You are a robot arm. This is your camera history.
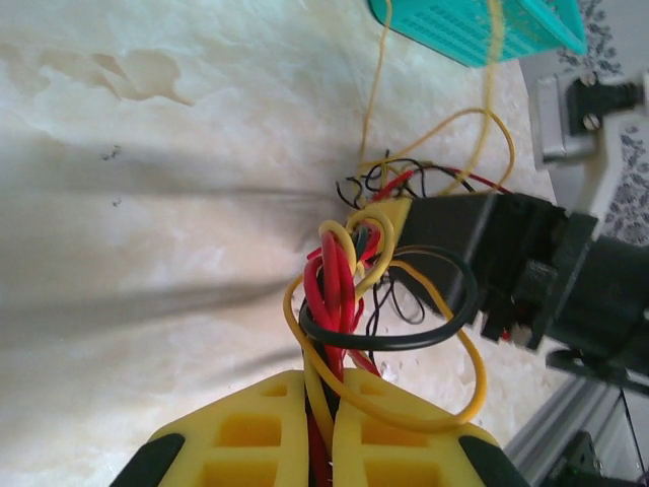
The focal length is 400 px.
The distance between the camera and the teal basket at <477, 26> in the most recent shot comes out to 34.2 centimeters.
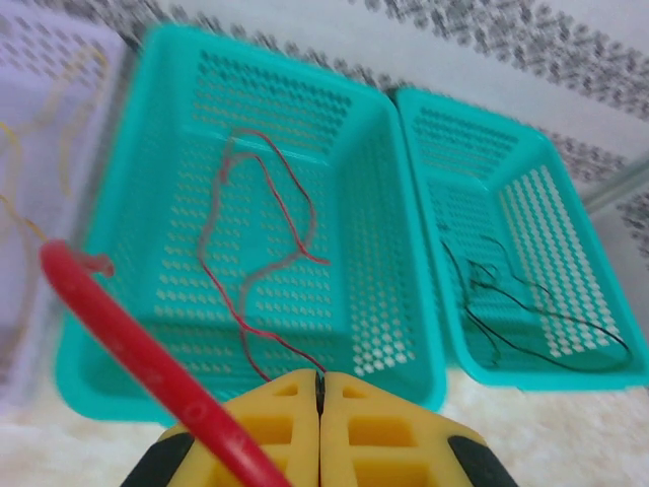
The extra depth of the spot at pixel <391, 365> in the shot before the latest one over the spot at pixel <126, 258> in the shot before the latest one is 9.7 centimeters.
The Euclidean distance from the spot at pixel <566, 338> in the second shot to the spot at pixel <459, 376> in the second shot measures 15.4 centimeters.
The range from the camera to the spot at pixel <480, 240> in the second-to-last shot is 16.6 centimeters.
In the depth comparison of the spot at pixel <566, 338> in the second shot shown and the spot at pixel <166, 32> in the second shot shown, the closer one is the spot at pixel <166, 32> in the second shot shown.
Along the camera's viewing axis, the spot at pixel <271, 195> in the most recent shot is 45.0 centimeters out.
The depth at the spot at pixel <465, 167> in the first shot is 39.5 centimeters.
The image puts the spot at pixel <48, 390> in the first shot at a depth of 13.6 centimeters.
